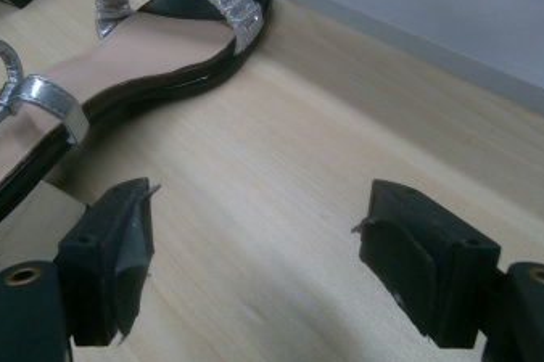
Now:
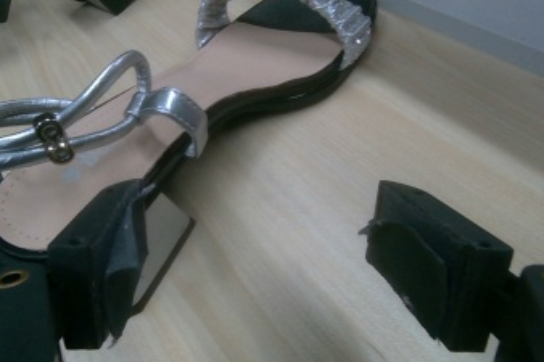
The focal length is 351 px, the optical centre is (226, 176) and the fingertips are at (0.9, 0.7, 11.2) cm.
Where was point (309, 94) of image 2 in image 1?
[207, 79]
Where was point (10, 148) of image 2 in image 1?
out of view
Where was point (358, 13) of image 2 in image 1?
[247, 0]
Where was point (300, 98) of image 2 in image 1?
[196, 84]
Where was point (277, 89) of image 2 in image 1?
[172, 75]
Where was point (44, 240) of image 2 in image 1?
out of view
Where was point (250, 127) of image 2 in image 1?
[151, 113]
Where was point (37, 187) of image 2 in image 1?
out of view
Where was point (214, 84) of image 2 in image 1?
[108, 72]
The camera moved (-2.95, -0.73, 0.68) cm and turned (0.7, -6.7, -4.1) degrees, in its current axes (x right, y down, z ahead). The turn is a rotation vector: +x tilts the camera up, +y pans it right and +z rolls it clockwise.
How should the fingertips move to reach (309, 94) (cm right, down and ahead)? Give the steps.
In image 1: (207, 79)
Lens distortion: small
Without the rotation = (207, 79) rotated by (-0.7, 6.7, 4.1) degrees = (255, 84)
Shift in x = 255 - 309 = -54 px
Pixels from centre = 255 - 226 = 29 px
Depth = (focal length * move right - pixels from centre * move ahead) / shift = (351 * (-2.95) - 29 * 0.68) / (-54) = (-1035.45 - 19.72) / (-54) = -1055.17 / (-54) = 19.5 cm
Right of the camera = (x - centre x) * depth / focal length = (309 - 226) * 19.5 / 351 = 4.6 cm
Down from the camera = (y - centre y) * depth / focal length = (94 - 176) * 19.5 / 351 = -4.6 cm
Offset = (right, down, depth) - fingertips = (4.6, -4.6, 19.5) - (0.9, 0.7, 11.2) = (3.7, -5.3, 8.3) cm
If I closed now, would that point be between the fingertips? no
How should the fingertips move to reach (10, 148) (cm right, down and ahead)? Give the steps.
In image 1: out of view, so can't triangulate
Depth by eye: about 11.2 cm
Right of the camera = (x - centre x) * depth / focal length = (10 - 226) * 11.2 / 351 = -6.9 cm
Down from the camera = (y - centre y) * depth / focal length = (148 - 176) * 11.2 / 351 = -0.9 cm
Offset = (right, down, depth) - fingertips = (-6.9, -0.9, 11.2) - (0.9, 0.7, 11.2) = (-7.8, -1.6, 0.0) cm
If I closed now, would that point be between the fingertips? no
